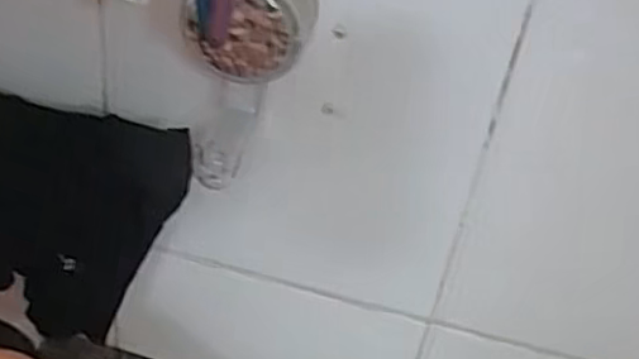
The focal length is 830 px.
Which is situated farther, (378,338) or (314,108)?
(378,338)

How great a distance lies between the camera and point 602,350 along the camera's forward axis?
1.618 ft

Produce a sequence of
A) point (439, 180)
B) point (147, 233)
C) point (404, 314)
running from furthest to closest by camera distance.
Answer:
point (404, 314) → point (439, 180) → point (147, 233)

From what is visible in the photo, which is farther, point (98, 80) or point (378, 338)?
point (378, 338)

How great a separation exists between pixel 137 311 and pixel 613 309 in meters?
0.29

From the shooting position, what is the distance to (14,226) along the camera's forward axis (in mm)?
409

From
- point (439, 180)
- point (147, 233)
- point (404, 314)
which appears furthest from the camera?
point (404, 314)

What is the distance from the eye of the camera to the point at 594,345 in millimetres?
492

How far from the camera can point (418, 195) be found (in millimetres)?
449

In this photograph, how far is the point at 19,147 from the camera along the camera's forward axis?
0.39 m

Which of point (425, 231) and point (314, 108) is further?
point (425, 231)

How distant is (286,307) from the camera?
52.0 cm

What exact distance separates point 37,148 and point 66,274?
0.07 meters

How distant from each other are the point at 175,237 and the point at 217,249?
0.086 feet

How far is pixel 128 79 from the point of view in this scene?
1.370ft

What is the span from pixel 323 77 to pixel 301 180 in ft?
0.23

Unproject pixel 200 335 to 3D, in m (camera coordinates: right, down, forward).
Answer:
(-0.080, 0.104, 0.558)

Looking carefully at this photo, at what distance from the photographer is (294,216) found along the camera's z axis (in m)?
0.47

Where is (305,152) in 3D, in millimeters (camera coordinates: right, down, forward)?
(-8, -15, 440)

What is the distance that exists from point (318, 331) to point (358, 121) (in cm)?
16.8

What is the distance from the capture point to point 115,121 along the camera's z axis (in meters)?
0.39

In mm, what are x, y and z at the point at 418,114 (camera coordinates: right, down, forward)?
(48, -32, 411)

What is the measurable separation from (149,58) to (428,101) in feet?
0.45
